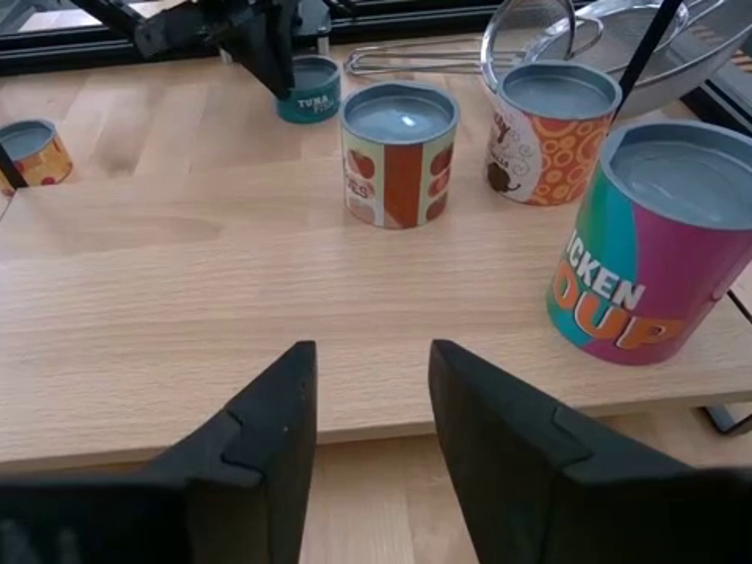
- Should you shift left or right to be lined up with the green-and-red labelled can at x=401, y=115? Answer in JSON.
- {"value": "right"}
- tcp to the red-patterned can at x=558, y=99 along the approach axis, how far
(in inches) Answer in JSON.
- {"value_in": 8.3}
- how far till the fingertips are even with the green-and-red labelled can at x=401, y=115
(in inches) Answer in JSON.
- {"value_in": 8.2}
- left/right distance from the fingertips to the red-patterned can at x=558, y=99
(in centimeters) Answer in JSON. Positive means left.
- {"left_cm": -11.7}
